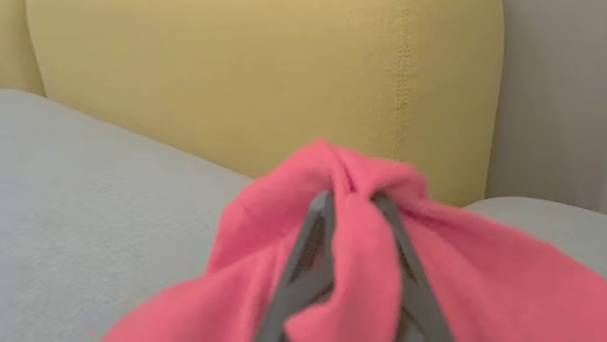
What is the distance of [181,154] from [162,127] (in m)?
0.16

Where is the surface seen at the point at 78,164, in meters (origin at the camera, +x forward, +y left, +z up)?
(0.764, 0.332, 0.009)

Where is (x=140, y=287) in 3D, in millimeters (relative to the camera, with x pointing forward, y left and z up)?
(507, 161, -116)

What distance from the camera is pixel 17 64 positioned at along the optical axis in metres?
1.38

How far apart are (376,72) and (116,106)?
685 mm

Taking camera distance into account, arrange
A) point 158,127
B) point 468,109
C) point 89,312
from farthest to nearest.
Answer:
point 158,127, point 468,109, point 89,312

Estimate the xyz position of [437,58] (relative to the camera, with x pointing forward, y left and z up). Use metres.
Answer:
(0.603, -0.167, 0.141)

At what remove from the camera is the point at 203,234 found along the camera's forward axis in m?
0.59

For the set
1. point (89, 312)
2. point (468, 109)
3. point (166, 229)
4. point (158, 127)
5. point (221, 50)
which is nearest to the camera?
point (89, 312)

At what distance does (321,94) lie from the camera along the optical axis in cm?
66.1

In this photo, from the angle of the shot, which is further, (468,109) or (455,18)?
(468,109)

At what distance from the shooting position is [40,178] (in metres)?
0.72

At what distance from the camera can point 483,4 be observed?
661 mm

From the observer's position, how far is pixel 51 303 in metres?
0.48

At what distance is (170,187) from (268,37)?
0.815ft

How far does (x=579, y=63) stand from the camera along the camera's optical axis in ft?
2.32

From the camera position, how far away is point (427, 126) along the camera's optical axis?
0.63 m

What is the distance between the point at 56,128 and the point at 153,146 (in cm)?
21.7

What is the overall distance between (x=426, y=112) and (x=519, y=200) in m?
0.17

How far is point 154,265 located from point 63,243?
0.11 meters

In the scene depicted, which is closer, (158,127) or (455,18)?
(455,18)

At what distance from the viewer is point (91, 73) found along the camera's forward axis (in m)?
1.13
